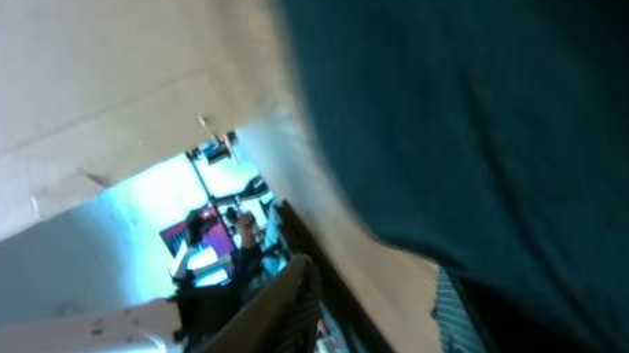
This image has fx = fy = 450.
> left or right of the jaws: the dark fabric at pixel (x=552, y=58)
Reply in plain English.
Right for the dark fabric at pixel (x=552, y=58).
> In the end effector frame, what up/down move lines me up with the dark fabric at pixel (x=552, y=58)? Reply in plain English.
You need 4.5 cm up.
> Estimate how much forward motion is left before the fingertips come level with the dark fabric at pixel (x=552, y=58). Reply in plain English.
Approximately 1.4 cm.
